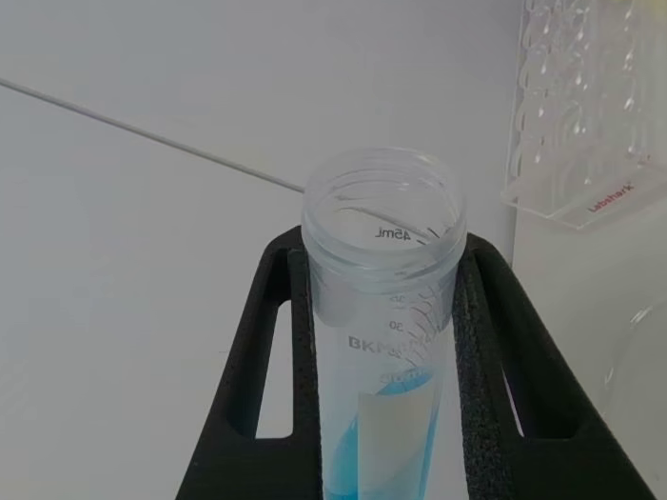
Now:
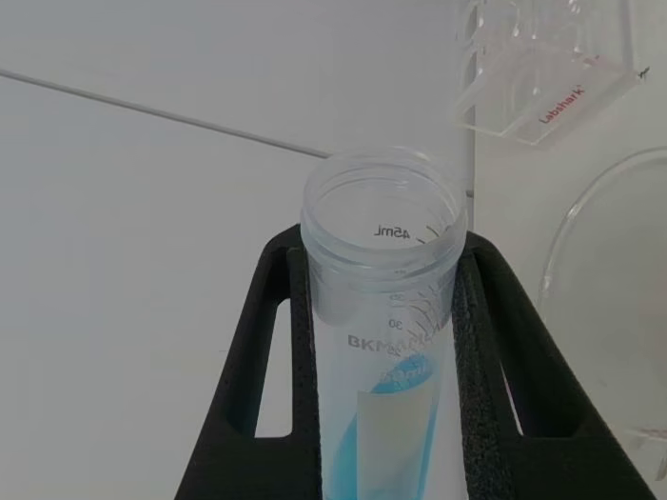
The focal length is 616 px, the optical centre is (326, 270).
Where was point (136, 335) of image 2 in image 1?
[184, 375]
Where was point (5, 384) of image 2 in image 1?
[58, 411]
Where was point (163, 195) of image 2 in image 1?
[220, 242]
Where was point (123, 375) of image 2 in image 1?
[168, 413]
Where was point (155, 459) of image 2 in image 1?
hidden
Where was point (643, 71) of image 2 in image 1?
out of view
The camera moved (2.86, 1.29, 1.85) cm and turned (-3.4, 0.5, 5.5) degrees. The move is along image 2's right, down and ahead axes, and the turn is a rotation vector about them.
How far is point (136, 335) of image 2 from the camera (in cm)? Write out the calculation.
Same point in image 1: (184, 375)
Lens distortion: small
Without the rotation = (184, 375) rotated by (3.4, -0.5, -5.5) degrees = (189, 351)
Disparity in x = 189 - 136 = 53 px
Pixels from centre = 189 - 326 = -137 px
Depth = (focal length * move right - pixels from centre * move ahead) / disparity = (616 * 2.86 - (-137) * 1.85) / 53 = (1761.76 - (-253.45)) / 53 = 2015.21 / 53 = 38.0 cm
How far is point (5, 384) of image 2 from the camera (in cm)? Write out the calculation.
Same point in image 1: (58, 411)
Lens distortion: small
Without the rotation = (58, 411) rotated by (3.4, -0.5, -5.5) degrees = (68, 398)
Disparity in x = 68 - 5 = 63 px
Pixels from centre = 68 - 326 = -258 px
Depth = (focal length * move right - pixels from centre * move ahead) / disparity = (616 * 2.86 - (-258) * 1.85) / 63 = (1761.76 - (-477.3)) / 63 = 2239.06 / 63 = 35.5 cm
